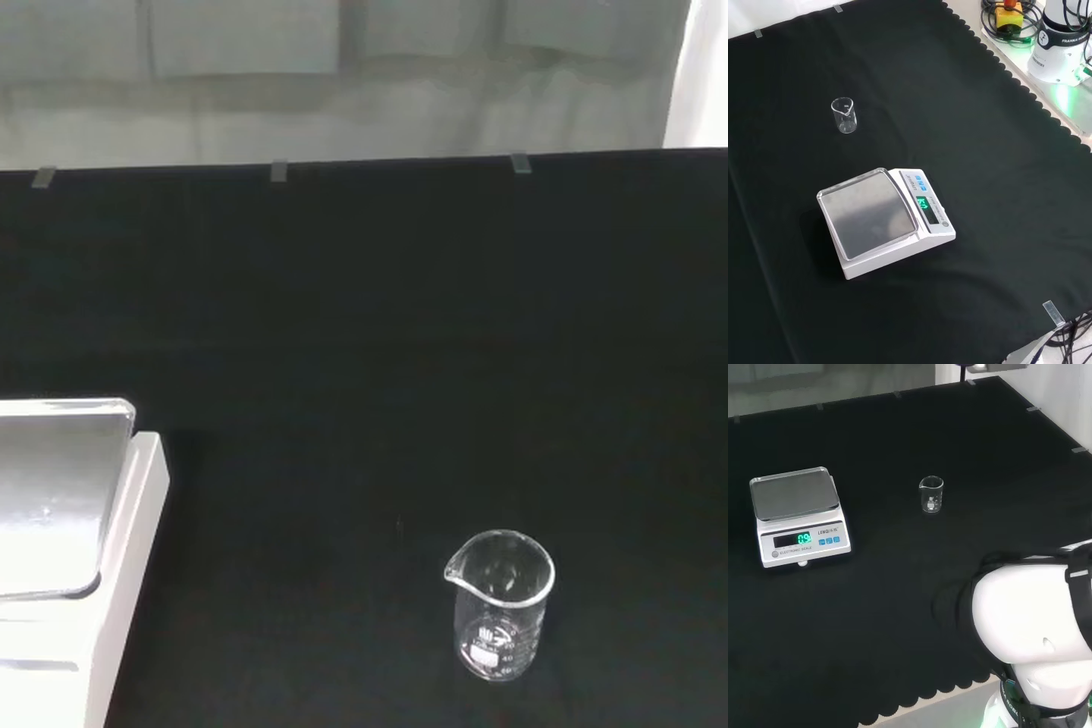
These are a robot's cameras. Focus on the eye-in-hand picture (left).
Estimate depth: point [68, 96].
Around 133.9 centimeters.
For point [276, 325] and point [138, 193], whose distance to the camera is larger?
It would be point [138, 193].
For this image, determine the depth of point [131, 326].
The depth is 81.0 centimeters.
